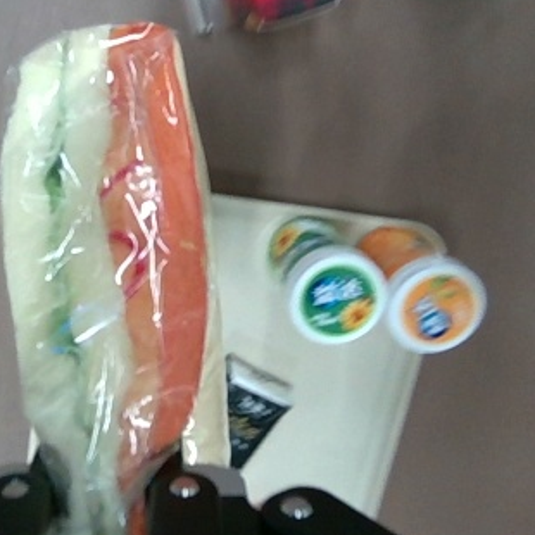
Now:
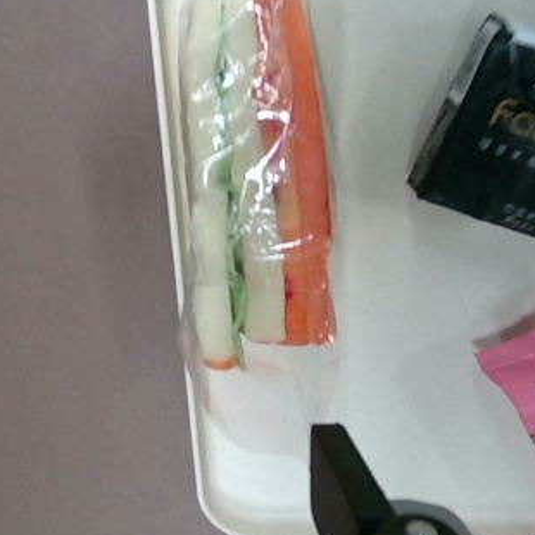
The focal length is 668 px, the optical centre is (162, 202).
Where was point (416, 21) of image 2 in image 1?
hidden
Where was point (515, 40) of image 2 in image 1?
[232, 382]
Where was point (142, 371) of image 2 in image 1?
out of view
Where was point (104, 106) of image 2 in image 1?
[5, 358]
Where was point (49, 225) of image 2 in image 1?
out of view
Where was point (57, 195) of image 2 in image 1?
out of view
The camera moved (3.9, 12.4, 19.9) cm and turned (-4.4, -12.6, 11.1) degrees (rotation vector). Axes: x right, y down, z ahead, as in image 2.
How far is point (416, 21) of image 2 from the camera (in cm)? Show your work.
Match in image 1: hidden, so can't triangulate
Estimated depth ≈ 25.9 cm
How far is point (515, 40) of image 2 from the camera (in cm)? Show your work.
Match in image 1: (232, 382)
Lens distortion: small
Without the rotation = (232, 382) rotated by (4.4, 12.6, -11.1) degrees = (414, 304)
Shift in y = 304 - 40 = 264 px
Pixels from centre = 304 - 202 = 102 px
Depth = (focal length × move down - pixels from centre × move ahead) / shift = (668 × 12.4 - 102 × 19.9) / 264 = (8283.2 - 2029.8) / 264 = 6253.4 / 264 = 23.7 cm
